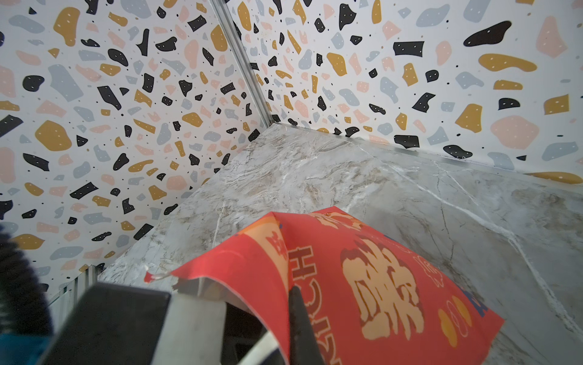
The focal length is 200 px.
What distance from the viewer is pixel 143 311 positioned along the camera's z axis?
6.3cm

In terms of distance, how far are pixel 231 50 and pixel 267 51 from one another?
0.152 m

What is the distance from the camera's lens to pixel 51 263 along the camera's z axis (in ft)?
1.785

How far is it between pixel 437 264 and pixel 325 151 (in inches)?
13.98

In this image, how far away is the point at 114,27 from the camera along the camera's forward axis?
0.501 meters

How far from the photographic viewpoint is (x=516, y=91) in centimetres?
31.9

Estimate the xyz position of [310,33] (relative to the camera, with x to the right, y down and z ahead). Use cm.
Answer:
(5.5, -33.3, 49.4)

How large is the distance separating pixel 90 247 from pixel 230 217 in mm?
432

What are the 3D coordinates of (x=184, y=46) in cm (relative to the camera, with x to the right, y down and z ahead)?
(-30.5, -37.3, 60.4)

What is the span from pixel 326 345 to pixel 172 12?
0.767 metres

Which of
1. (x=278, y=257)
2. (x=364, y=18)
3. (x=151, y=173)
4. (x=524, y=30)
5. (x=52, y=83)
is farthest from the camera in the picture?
(x=151, y=173)

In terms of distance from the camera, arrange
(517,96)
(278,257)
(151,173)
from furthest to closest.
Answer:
(151,173), (517,96), (278,257)

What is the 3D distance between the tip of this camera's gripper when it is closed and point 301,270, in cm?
1.5

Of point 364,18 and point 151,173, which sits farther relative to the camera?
point 151,173

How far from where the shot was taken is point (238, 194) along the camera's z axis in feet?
1.915

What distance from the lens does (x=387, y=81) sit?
0.443m

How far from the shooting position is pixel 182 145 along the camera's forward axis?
2.226 ft

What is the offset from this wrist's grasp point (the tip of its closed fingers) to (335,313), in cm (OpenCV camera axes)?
(2.5, 1.0, 0.6)

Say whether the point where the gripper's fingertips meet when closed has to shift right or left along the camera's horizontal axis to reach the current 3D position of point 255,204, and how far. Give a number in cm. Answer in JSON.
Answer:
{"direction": "left", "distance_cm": 8.1}

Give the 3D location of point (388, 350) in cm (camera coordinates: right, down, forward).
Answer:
(5.3, 8.3, 10.6)

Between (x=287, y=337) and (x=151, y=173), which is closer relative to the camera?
(x=287, y=337)

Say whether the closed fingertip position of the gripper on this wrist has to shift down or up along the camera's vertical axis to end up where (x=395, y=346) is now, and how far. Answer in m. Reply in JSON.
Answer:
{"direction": "down", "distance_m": 0.031}

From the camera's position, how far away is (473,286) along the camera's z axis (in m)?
0.276

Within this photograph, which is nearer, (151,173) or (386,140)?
(386,140)

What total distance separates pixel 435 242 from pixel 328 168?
269 mm

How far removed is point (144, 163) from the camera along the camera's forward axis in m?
0.622

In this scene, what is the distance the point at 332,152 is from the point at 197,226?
415 millimetres
